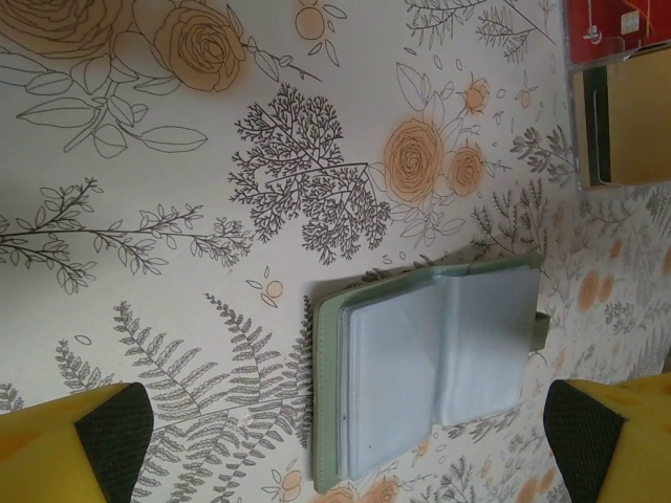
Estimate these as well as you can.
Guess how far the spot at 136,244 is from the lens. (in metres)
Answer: 0.132 metres
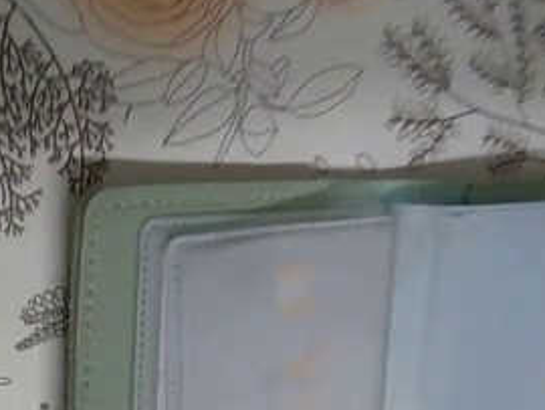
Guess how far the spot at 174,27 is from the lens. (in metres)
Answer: 0.146 metres
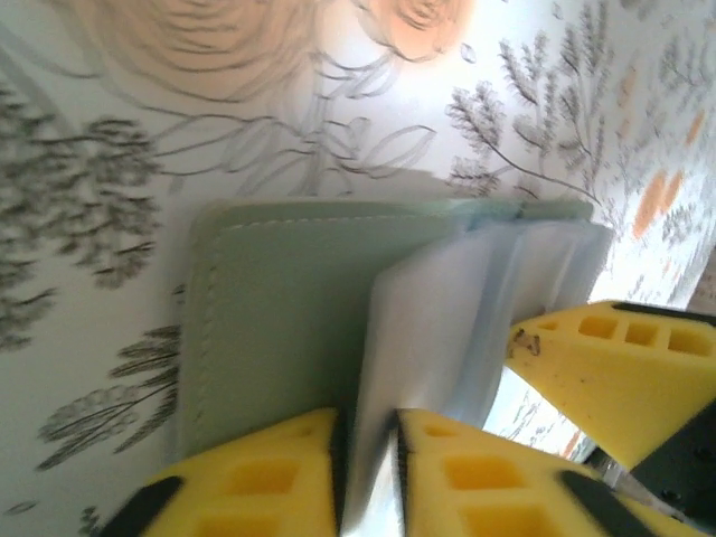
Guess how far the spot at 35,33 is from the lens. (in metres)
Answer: 0.047 metres
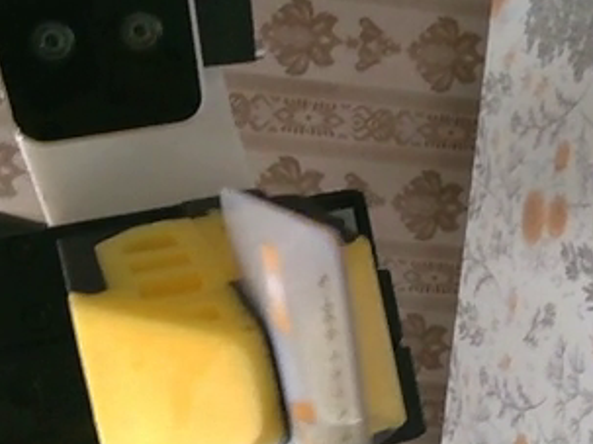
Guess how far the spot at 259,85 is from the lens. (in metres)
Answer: 0.711 metres
